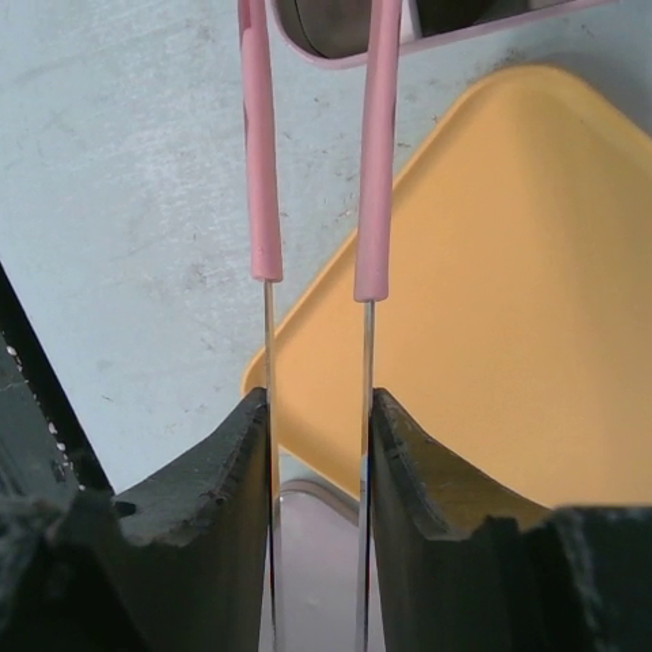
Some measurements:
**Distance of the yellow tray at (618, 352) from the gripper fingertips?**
189 millimeters.

